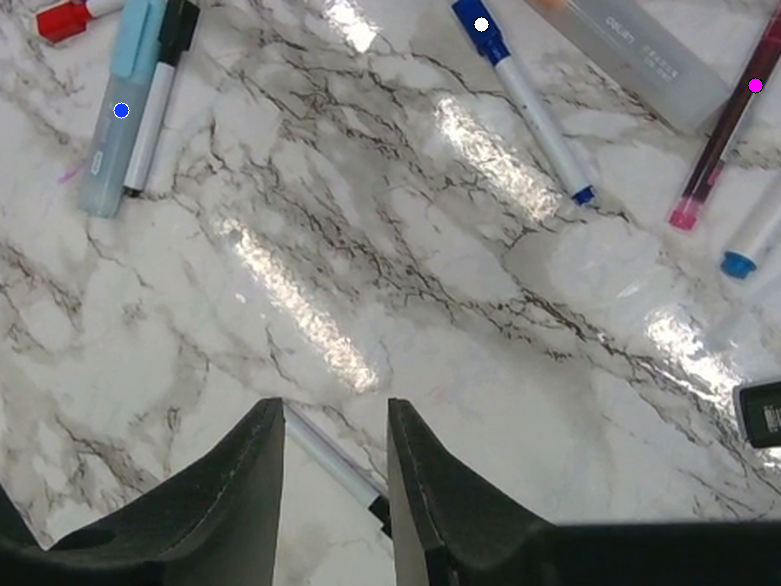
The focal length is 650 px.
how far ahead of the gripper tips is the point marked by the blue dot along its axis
Approximately 8.9 in.
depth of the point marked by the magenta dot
Approximately 9.8 in.
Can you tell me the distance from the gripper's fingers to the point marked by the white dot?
Approximately 8.1 in.
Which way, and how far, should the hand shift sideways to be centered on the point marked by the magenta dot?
Right 6.3 in.
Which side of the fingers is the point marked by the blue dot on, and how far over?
Left 4.6 in.
